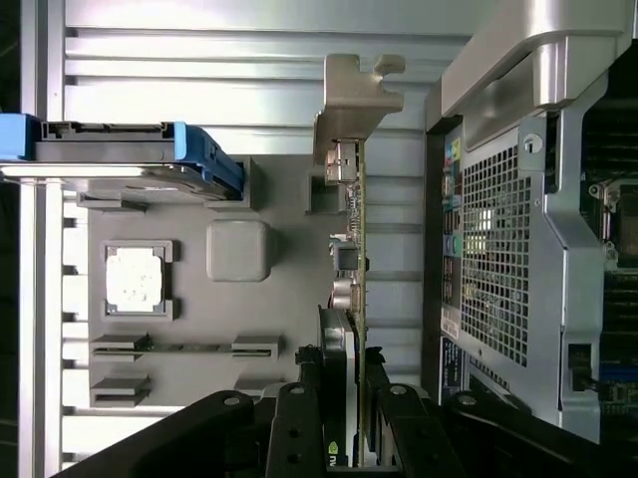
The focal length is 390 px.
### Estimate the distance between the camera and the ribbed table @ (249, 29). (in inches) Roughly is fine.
13

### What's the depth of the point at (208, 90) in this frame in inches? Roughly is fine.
13

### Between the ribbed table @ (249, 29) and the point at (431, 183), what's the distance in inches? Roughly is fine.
8

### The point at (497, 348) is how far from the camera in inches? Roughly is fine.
9

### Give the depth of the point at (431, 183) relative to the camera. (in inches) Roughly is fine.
12

